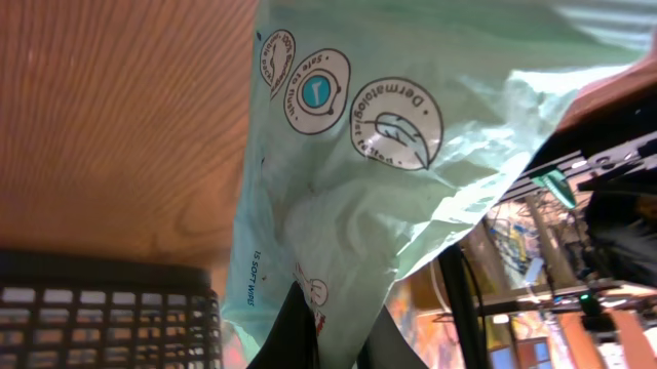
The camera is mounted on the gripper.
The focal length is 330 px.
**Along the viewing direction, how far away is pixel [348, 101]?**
2.6 inches

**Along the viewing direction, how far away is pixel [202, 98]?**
8.0 inches

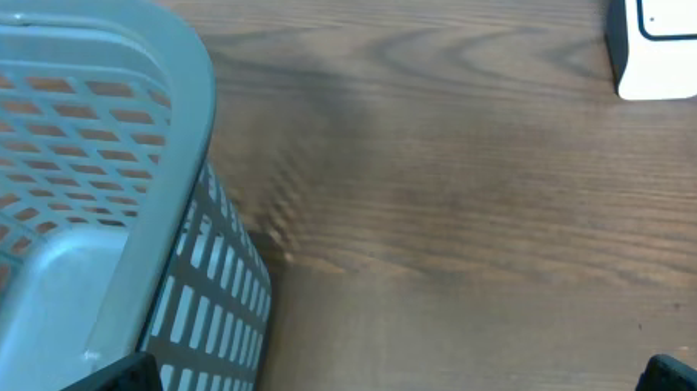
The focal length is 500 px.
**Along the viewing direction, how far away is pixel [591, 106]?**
19.5 inches

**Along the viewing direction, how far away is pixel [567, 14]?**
21.6 inches

